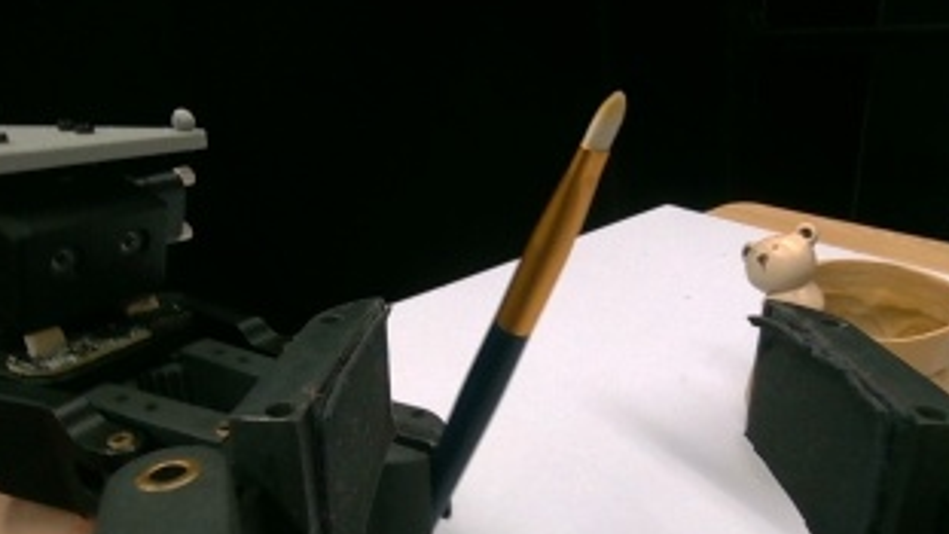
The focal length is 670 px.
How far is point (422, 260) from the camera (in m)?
1.217
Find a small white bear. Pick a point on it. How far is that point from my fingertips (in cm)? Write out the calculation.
Where the fingertips would meet: pixel (567, 362), depth: about 11.2 cm
Small white bear: pixel (779, 257), depth: about 26.6 cm
Forward = object depth - fingertip depth = 26.6 - 11.2 = 15.4 cm
Right of the fingertips: about 9.8 cm
Down from the fingertips: about -3.3 cm
Total distance = sqrt(forward^2 + right^2 + down^2) = sqrt(15.4^2 + 9.8^2 + (-3.3)^2) = 18.5 cm
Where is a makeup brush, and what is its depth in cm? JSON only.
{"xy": [562, 218], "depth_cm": 10.8}
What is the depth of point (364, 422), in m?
0.088
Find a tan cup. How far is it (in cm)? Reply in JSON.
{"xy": [907, 306], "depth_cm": 28.6}
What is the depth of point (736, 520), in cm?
27.3
